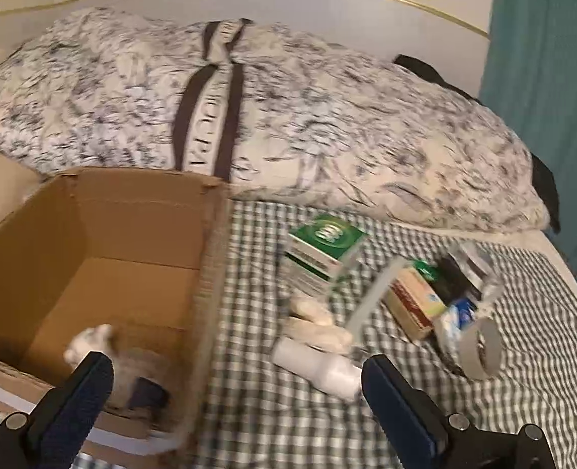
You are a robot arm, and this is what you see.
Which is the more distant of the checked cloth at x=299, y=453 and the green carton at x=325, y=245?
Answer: The green carton, I'd say.
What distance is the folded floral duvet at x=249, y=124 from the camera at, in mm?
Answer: I'd say 568 mm.
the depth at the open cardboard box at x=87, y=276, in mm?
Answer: Roughly 365 mm from the viewpoint.
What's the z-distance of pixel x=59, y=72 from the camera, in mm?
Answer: Somewhere near 554 mm.
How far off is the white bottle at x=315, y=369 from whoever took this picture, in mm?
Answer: It's about 297 mm away.
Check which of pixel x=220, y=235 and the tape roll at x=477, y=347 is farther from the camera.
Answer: My answer is the tape roll at x=477, y=347.
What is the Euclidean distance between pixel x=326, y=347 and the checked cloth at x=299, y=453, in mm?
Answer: Approximately 117 mm.
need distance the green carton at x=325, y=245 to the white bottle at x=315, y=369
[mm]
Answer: Straight line: 152 mm.
